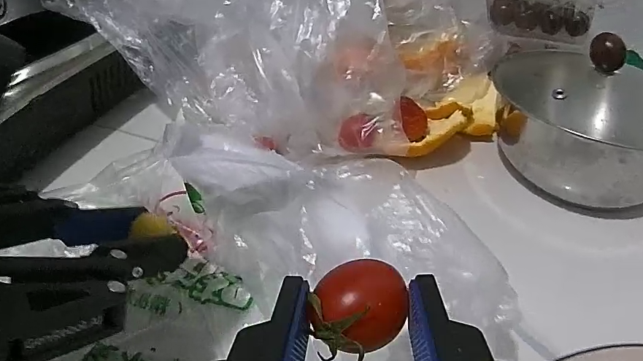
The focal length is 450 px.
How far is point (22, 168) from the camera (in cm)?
32.5
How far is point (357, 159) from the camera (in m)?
0.327
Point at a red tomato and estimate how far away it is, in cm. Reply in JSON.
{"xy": [359, 303], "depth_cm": 10.9}
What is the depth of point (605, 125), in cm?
32.2
